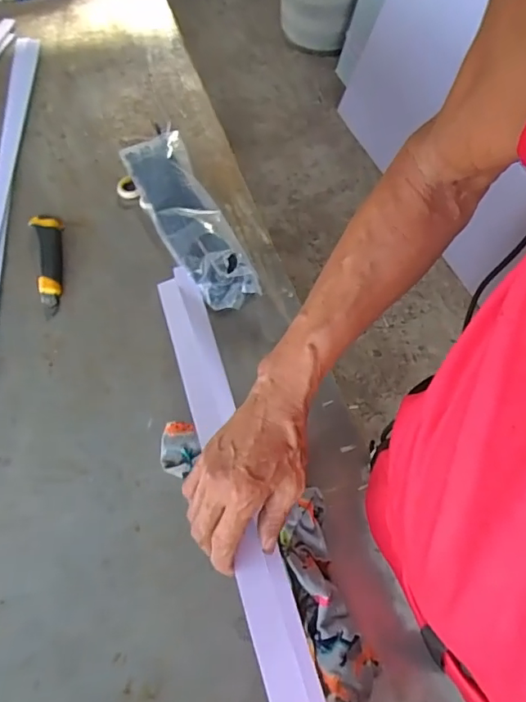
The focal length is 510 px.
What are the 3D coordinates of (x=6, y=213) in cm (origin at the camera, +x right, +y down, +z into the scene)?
(-37.7, -20.3, 74.6)

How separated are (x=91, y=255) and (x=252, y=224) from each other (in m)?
0.236

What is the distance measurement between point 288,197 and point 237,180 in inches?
42.21

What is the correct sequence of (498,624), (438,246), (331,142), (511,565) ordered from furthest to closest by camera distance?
(331,142) → (438,246) → (498,624) → (511,565)

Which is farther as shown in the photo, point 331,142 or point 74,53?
point 331,142

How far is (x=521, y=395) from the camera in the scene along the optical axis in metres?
0.247

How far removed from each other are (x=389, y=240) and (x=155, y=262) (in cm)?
40.7

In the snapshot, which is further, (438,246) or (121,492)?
(121,492)

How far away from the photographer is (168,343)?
0.659 meters

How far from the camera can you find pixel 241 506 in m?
0.392

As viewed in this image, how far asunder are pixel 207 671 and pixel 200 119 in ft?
2.570

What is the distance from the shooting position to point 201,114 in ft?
2.843

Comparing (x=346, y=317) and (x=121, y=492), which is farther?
(x=121, y=492)

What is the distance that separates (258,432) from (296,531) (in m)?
0.162

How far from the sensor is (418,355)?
1.476m

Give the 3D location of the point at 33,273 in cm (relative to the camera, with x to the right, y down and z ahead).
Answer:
(-31.6, -10.8, 70.4)

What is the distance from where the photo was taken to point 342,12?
2.024m

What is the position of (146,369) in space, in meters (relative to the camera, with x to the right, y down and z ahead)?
(-0.145, 0.021, 0.645)

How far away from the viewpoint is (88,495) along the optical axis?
573 millimetres

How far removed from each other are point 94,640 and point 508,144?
1.802 feet

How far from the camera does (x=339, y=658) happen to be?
0.481 metres

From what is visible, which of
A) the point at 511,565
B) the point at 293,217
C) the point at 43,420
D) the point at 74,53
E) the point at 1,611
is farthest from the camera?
the point at 293,217

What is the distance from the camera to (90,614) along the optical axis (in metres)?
0.528
